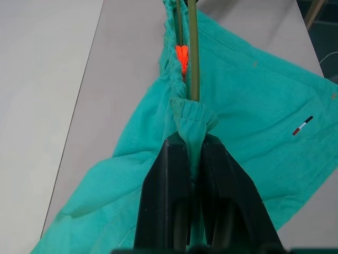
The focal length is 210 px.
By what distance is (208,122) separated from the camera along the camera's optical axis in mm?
81

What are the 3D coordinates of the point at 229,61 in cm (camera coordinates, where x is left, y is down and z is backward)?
(-8.9, -10.0, -30.8)

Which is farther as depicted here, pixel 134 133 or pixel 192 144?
pixel 134 133

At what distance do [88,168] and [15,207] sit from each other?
0.362ft

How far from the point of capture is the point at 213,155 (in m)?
0.070

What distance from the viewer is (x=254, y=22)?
35.1 cm

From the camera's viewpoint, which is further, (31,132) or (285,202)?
(31,132)

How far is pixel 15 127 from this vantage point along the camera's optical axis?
1.095ft

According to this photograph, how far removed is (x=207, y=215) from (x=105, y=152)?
0.241 meters

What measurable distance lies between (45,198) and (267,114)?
1.023ft

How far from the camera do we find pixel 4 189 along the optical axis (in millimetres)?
291

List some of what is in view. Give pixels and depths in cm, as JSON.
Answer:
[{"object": "orange tag", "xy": [181, 55], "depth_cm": 12.8}]

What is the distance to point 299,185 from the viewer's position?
227 millimetres

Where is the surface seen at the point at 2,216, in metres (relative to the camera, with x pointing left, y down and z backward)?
(0.223, 0.118, -0.274)

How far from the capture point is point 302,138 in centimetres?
24.8

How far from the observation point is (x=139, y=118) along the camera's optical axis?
0.269 m

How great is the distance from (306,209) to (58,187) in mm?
304

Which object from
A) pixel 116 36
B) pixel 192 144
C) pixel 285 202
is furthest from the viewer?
pixel 116 36
